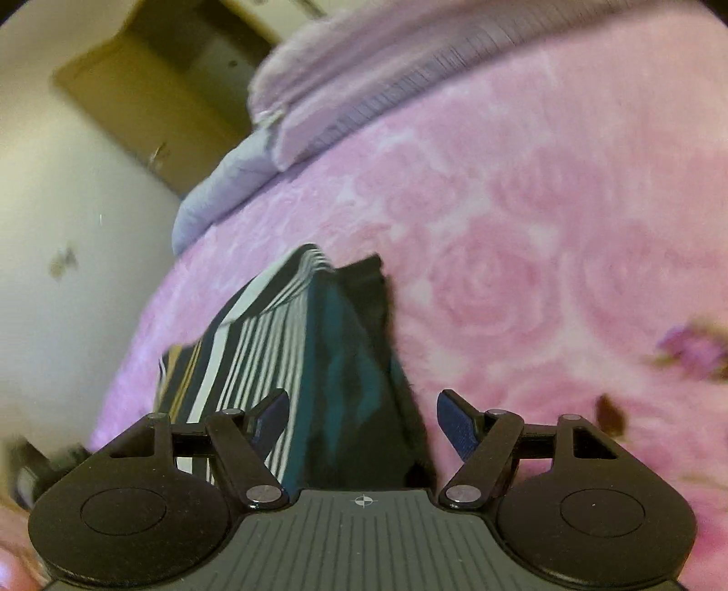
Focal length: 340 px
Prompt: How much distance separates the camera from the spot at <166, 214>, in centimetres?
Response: Maybe 178.2cm.

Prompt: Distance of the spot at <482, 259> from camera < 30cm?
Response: yes

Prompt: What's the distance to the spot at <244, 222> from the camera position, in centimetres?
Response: Roughly 78.4cm from the viewpoint.

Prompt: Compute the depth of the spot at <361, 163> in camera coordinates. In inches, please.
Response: I'd say 20.3in.

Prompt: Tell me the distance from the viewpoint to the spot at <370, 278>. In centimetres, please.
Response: I'd say 28.8cm.

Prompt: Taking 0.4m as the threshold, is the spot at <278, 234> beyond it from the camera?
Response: yes

